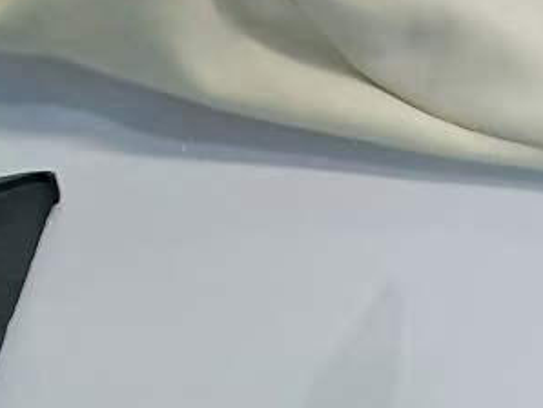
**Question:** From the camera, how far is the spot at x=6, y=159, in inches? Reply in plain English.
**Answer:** Along the camera's viewing axis, the spot at x=6, y=159 is 3.8 inches out.

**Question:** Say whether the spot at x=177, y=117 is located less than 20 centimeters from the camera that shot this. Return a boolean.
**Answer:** true

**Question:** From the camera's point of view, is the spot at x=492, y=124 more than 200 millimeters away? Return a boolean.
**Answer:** false

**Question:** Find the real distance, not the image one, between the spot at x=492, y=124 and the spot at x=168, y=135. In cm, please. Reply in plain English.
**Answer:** The real-world distance between the spot at x=492, y=124 and the spot at x=168, y=135 is approximately 7.7 centimeters.

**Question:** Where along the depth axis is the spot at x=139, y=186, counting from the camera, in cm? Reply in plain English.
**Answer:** Along the camera's viewing axis, the spot at x=139, y=186 is 10.1 centimeters out.

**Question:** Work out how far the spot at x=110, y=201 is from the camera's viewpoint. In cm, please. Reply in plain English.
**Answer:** The spot at x=110, y=201 appears at a camera distance of 10.0 centimeters.

